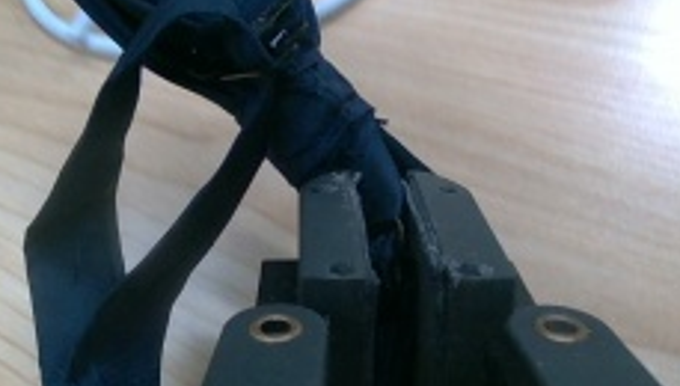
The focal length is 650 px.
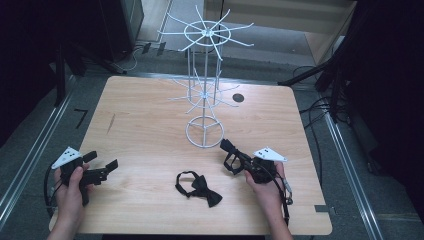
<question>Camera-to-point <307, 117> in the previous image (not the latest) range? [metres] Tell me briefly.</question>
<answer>About 0.113 m.</answer>
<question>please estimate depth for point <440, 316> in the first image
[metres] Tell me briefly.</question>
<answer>0.078 m from the camera.</answer>
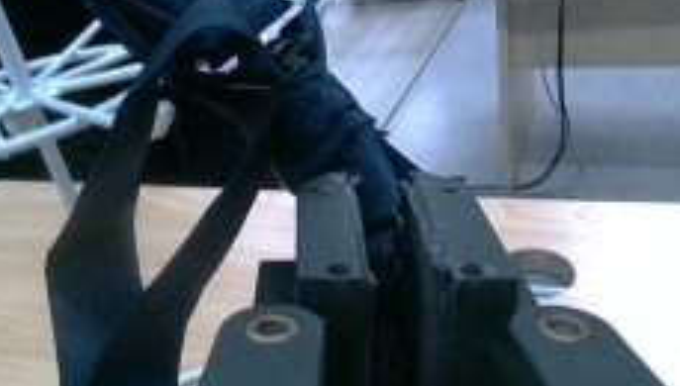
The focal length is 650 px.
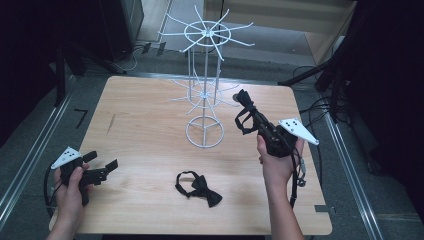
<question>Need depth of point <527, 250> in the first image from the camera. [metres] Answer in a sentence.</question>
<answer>That's 0.146 m.</answer>
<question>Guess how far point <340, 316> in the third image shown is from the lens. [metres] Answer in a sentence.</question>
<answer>I'd say 0.078 m.</answer>
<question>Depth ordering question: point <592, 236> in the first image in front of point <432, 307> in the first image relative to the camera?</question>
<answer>no</answer>
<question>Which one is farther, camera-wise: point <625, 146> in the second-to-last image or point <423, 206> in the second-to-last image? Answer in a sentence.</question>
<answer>Point <625, 146> in the second-to-last image is farther.</answer>
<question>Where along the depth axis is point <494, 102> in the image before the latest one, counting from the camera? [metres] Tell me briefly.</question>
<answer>About 2.135 m.</answer>
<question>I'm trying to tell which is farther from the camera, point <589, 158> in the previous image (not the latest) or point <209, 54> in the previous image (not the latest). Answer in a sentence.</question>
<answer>Point <589, 158> in the previous image (not the latest) lies farther out.</answer>
